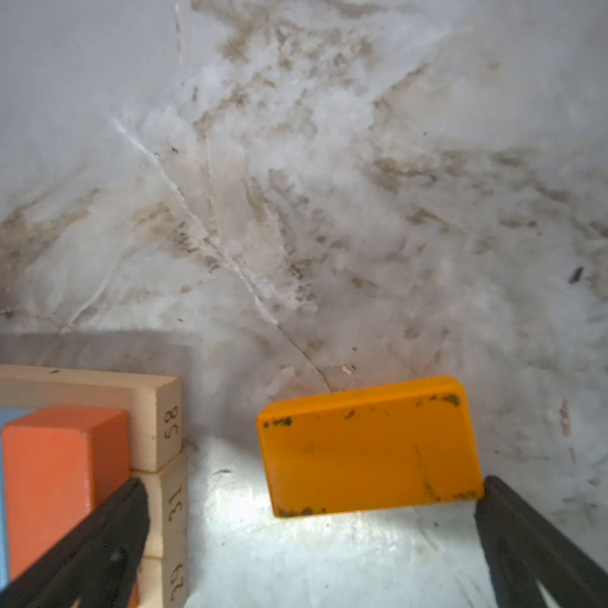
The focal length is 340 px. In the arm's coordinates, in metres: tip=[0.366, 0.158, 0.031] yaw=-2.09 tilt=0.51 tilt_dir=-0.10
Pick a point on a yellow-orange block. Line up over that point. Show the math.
Yellow-orange block: at (368, 447)
Going straight down, the gripper lands at: (310, 494)
Gap right in the image: about 0.016 m
Gap up in the image: about 0.014 m
Image right, in the arm's axes = (cos(yaw), sin(yaw)) = (cos(-2.09), sin(-2.09)) = (-0.496, -0.868)
Image up, in the arm's axes = (-sin(yaw), cos(yaw)) = (0.868, -0.496)
Move = gap right * image right + gap up * image up = 0.016 * (-0.496, -0.868) + 0.014 * (0.868, -0.496) = (0.004, -0.021) m
New position = tip + move = (0.366, 0.158) + (0.004, -0.021) = (0.370, 0.137) m
Length of the move = sqrt(0.004^2 + (-0.021)^2) = 0.021 m
Lined up to begin with (within 0.02 m)? 0.021 >= 0.02, so no
